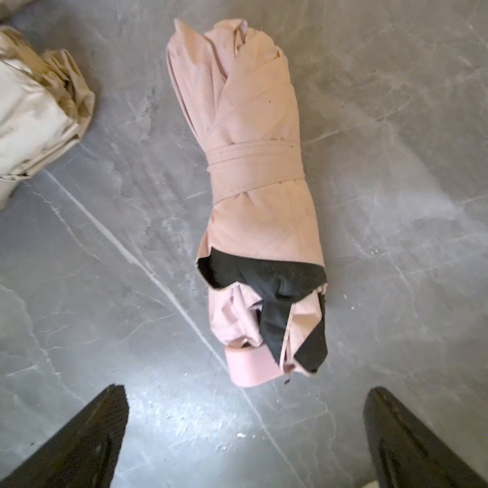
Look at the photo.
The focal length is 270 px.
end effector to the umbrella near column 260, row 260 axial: 0.063 m
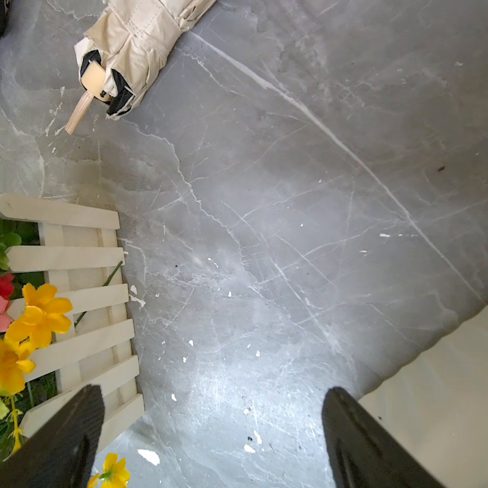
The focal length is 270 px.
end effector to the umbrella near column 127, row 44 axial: 0.219 m
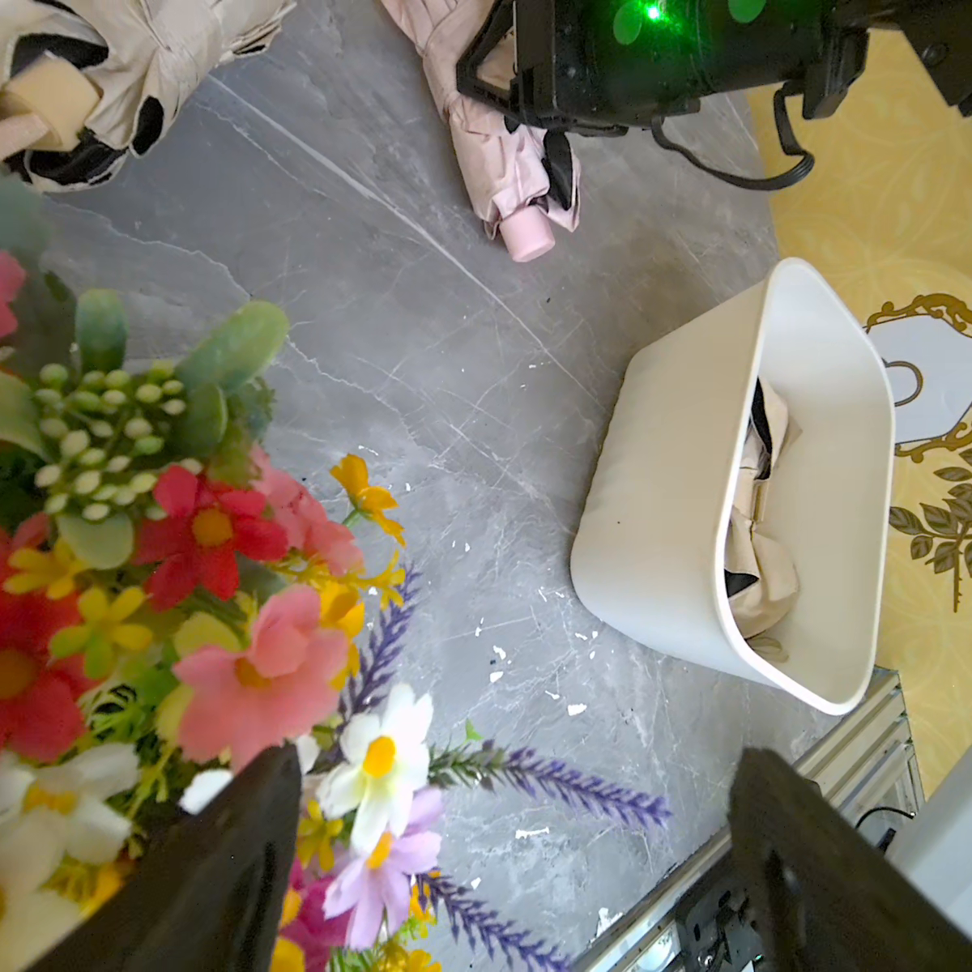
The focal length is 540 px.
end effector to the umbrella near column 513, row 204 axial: 0.323 m
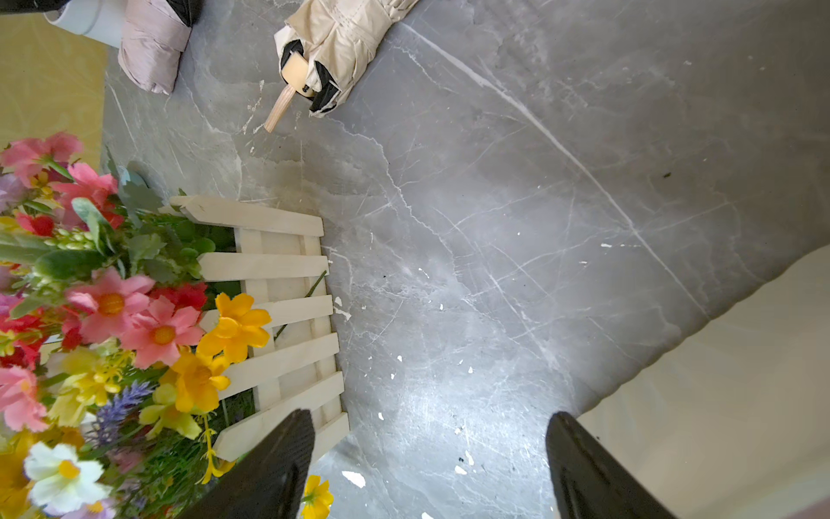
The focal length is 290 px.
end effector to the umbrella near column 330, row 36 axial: 0.216 m
